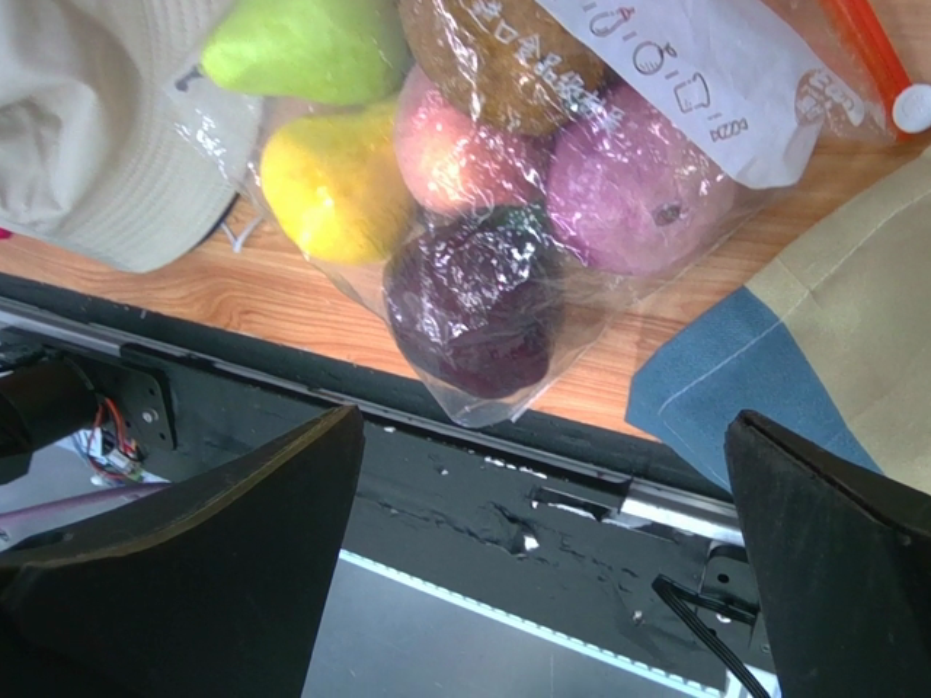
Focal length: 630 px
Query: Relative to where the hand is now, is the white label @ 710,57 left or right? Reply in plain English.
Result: Should be right.
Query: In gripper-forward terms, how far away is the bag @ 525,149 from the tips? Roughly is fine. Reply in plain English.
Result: 0.10 metres along the approach axis.
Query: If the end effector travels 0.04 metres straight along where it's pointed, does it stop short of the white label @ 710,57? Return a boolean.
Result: true
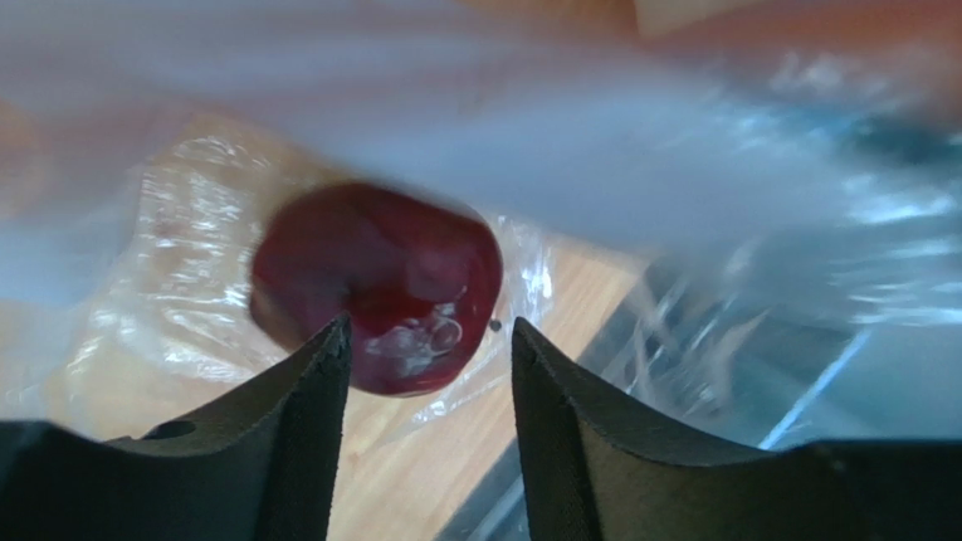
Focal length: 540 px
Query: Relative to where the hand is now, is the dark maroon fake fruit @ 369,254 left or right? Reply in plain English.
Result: Should be left.
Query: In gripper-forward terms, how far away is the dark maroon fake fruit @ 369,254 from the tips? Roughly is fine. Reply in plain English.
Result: 0.06 metres along the approach axis.
